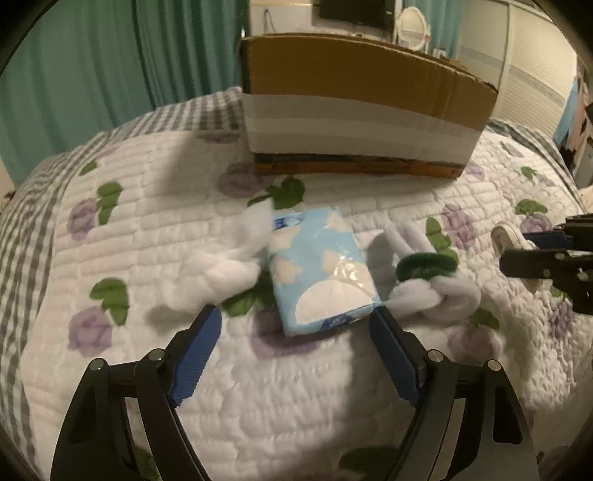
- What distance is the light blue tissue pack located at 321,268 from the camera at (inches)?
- 4.5 inches
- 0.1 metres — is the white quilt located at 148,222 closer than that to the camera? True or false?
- false
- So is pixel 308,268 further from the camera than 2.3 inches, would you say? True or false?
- true
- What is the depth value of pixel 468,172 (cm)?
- 20.2 centimetres
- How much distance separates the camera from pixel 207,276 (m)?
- 0.107 metres
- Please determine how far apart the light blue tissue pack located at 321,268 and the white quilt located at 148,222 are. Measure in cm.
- 13.1 centimetres
